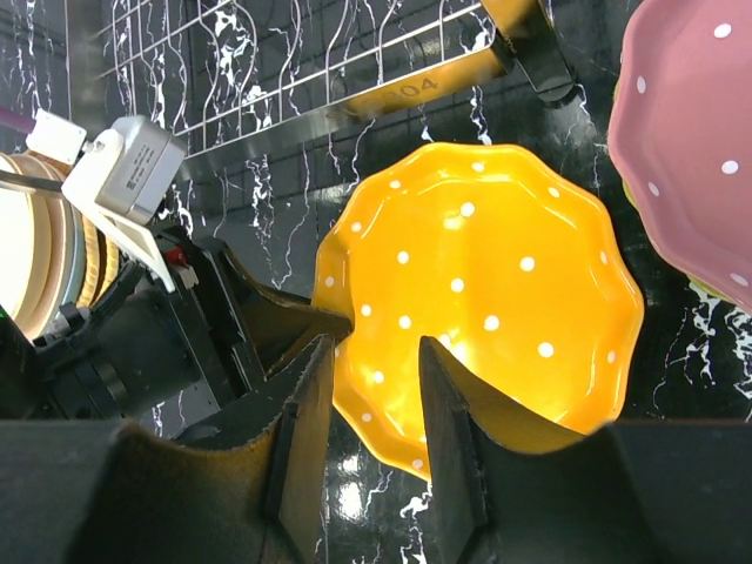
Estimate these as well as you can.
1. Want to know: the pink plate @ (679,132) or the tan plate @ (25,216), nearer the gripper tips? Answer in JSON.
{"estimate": "pink plate"}
